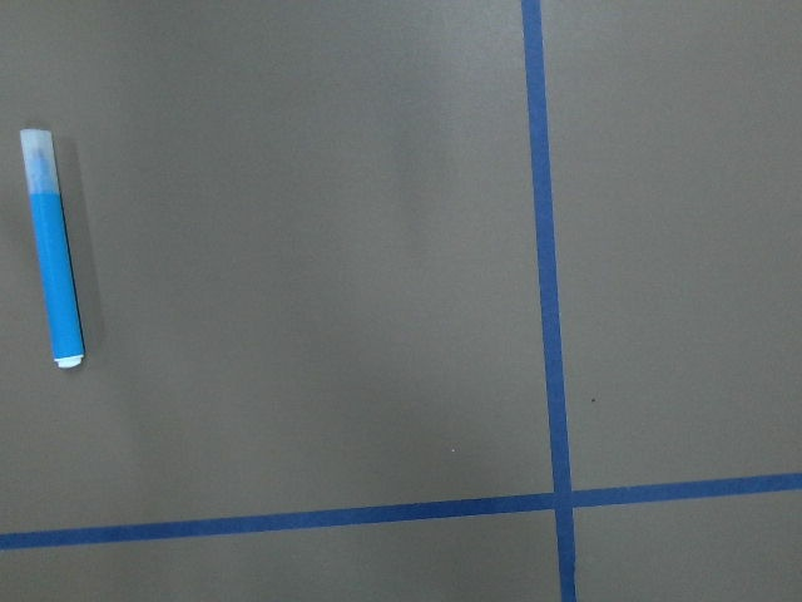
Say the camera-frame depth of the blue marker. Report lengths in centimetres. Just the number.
32.0

